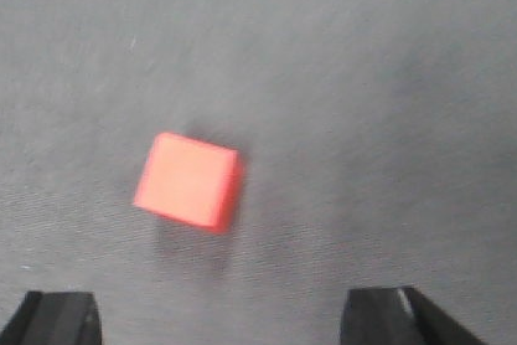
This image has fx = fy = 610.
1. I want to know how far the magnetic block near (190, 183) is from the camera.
The camera is 26.3 centimetres from the magnetic block near (190, 183).
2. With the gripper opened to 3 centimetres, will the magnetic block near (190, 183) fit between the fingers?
no
